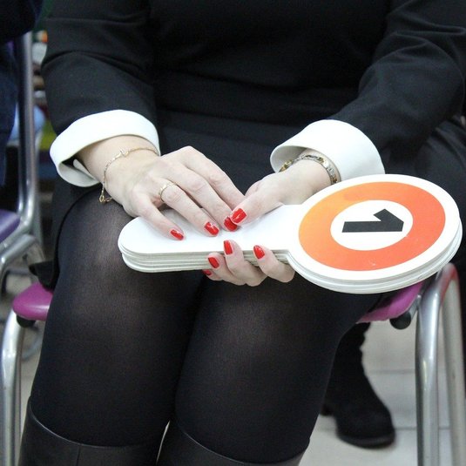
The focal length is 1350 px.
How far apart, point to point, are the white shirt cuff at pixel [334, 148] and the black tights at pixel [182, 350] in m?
0.26 m

